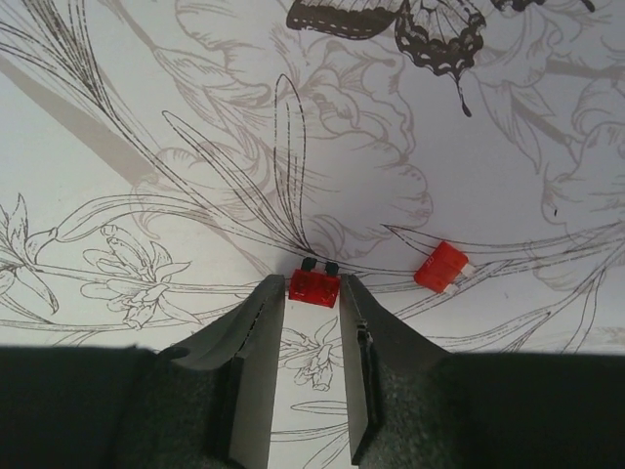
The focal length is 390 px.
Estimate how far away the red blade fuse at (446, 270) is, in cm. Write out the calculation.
Actual size ≈ 1.8 cm
Edges: (431, 289), (461, 252)
Size in pixels = √((461 − 431)² + (289 − 252)²) = 48 px
Depth = focal length × actual size / size in pixels = 390 × 1.8 / 48 = 14.6 cm
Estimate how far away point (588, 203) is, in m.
0.139
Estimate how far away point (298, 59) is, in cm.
12.2
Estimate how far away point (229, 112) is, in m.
0.128
